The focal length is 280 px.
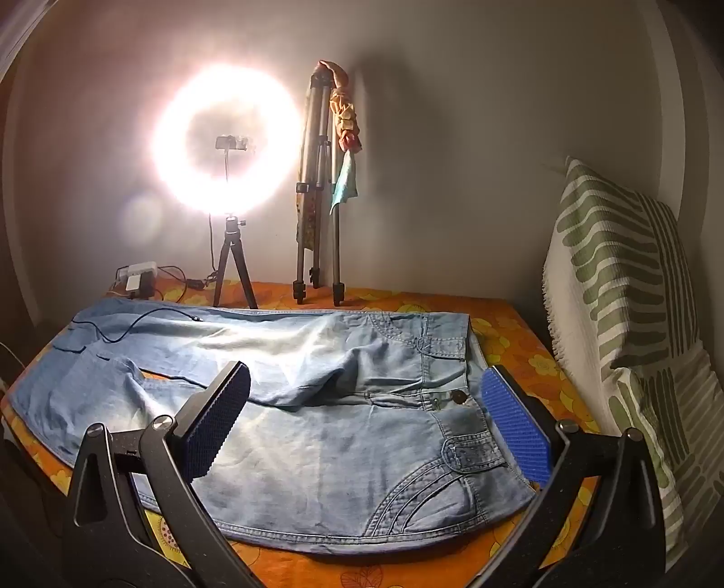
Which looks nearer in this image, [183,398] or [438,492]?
[438,492]

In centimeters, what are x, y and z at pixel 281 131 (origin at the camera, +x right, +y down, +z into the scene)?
(-16.5, -31.4, 47.1)

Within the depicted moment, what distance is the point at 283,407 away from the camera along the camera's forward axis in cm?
32.0

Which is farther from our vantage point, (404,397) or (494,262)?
(494,262)

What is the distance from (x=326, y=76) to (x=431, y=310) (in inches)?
21.34

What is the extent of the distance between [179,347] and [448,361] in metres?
0.459

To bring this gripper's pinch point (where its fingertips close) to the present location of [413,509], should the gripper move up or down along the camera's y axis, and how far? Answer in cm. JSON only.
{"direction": "down", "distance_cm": 18.1}

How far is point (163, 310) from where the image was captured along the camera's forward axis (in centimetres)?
47.8

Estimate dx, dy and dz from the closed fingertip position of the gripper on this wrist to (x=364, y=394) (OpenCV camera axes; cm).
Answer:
(-0.1, 10.0, 21.7)

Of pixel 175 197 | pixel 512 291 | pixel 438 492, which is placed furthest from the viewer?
pixel 512 291

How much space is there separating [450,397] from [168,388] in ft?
1.351

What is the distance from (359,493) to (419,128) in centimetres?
61.7

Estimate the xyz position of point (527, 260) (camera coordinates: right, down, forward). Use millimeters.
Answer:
(430, -77, 643)

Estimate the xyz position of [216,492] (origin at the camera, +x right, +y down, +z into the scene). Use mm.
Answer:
(-147, 202, 192)

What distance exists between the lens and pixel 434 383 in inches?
14.59

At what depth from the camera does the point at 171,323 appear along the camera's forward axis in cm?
44.1

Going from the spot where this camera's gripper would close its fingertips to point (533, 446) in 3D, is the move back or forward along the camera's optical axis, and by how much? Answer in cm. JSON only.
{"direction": "back", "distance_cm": 6.5}

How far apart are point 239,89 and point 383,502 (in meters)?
0.707

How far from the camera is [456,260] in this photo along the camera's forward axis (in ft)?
2.157

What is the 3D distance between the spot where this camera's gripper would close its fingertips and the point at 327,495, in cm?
19.8

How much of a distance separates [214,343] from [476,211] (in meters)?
0.606

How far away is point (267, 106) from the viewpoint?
0.442 meters

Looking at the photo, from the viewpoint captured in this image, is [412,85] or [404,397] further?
[412,85]

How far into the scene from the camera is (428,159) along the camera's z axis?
0.536 metres

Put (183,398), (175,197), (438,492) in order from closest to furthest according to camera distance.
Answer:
1. (438,492)
2. (183,398)
3. (175,197)

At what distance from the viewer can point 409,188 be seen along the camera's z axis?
0.573 meters

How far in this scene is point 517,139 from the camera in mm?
496
